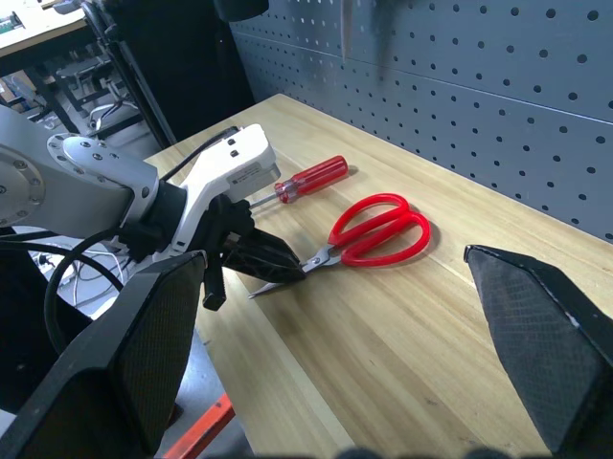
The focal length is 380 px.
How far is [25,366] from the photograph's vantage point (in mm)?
739

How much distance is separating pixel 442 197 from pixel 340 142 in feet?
0.551

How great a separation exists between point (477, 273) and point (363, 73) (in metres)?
0.375

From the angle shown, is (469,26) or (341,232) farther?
(341,232)

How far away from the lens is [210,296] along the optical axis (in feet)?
0.880

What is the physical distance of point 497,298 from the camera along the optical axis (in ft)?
0.291

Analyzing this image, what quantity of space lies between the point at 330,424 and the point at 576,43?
0.278 m

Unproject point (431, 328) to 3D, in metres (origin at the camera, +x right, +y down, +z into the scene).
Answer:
(0.091, 0.069, 0.265)

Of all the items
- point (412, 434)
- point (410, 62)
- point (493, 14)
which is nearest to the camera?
point (412, 434)

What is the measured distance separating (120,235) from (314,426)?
173 millimetres

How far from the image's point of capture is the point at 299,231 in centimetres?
37.6

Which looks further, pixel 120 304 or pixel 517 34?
pixel 517 34

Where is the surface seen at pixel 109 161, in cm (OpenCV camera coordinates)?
(-12.1, -4.4, 23.7)

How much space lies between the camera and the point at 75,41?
109.0 cm

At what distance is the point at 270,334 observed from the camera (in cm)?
29.6

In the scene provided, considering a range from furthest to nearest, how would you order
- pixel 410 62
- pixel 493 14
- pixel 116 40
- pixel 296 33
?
pixel 116 40 > pixel 296 33 > pixel 410 62 > pixel 493 14

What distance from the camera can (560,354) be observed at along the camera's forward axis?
0.220 feet

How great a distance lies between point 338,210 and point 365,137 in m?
0.140

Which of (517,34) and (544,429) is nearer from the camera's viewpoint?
(544,429)

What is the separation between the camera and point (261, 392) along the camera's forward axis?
263 mm

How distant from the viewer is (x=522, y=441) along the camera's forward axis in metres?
0.205

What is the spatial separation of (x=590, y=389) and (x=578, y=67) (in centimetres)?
24.8

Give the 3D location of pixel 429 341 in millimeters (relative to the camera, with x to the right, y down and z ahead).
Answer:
(87, 76, 259)
